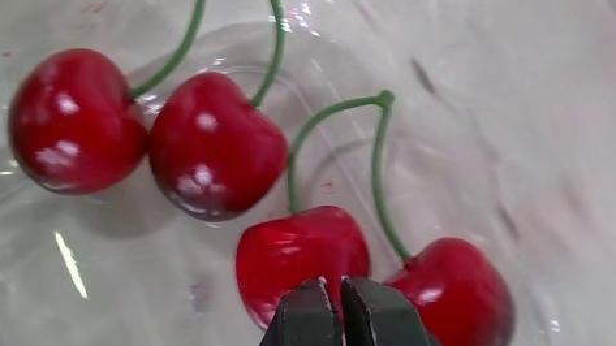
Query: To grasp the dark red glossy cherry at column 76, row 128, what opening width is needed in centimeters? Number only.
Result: 2.9
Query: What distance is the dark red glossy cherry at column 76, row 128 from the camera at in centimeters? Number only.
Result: 11.1
